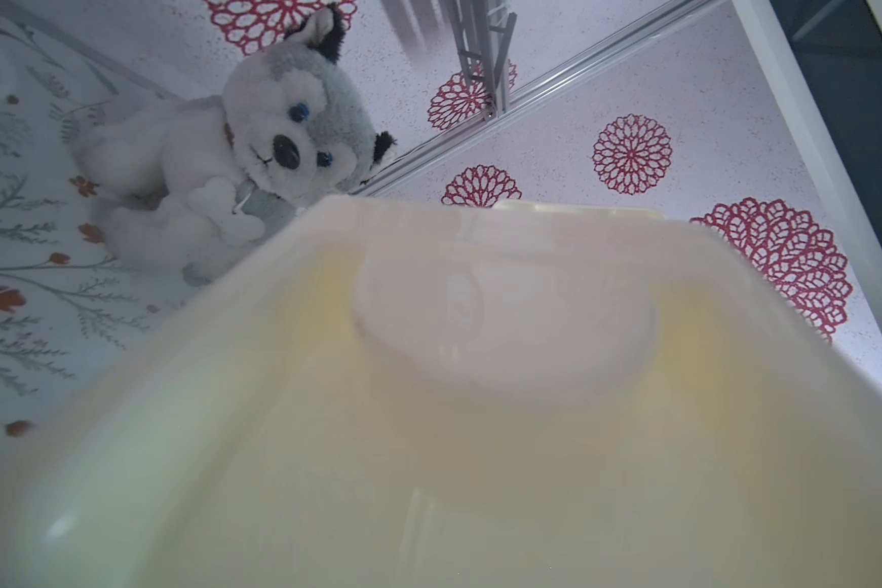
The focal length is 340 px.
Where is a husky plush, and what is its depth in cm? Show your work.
Location: (252, 153)
Opposite edges: (102, 230), (359, 95)
Apparent size = √((359 - 102)² + (230 - 95)²) = 290 px
Physical size ≈ 22.9 cm
Depth = focal length × physical size / apparent size = 340 × 22.9 / 290 = 26.8 cm
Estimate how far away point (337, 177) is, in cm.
28.5
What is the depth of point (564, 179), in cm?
81.8
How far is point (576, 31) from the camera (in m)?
0.673
